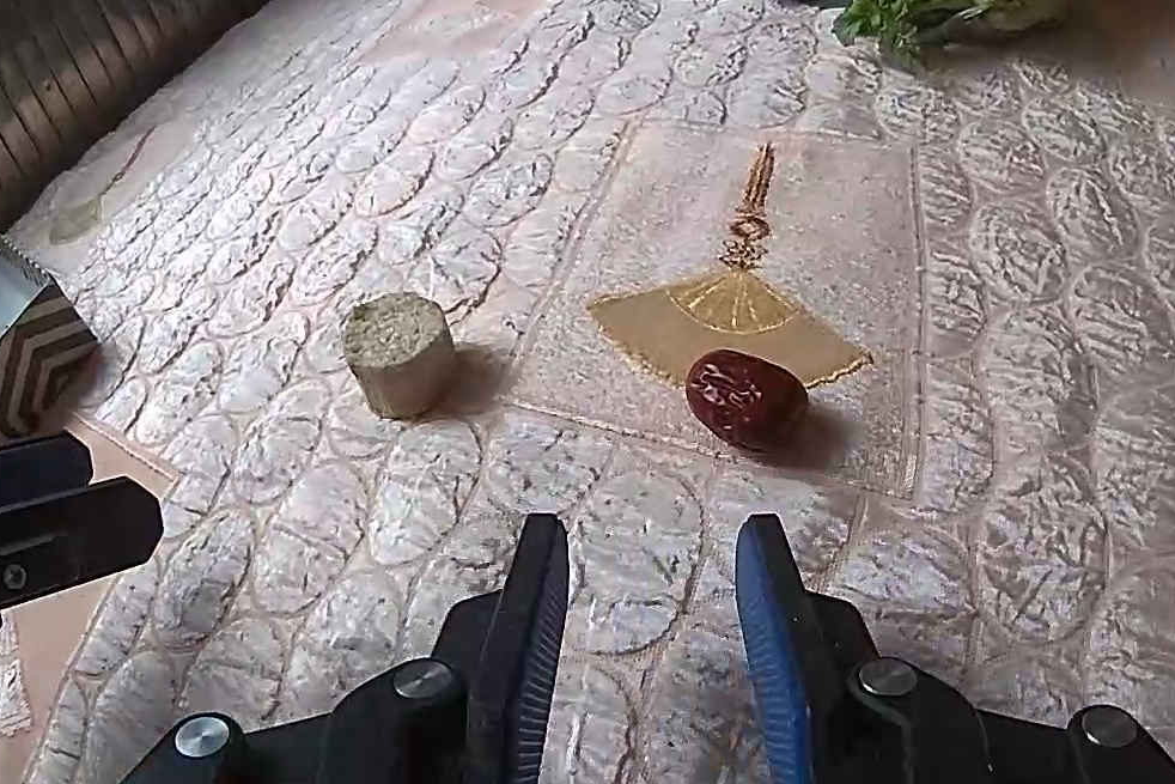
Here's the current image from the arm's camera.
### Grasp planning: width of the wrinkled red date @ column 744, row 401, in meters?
0.028 m wide.

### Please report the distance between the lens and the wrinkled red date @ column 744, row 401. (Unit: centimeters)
It's about 15.5 cm away.

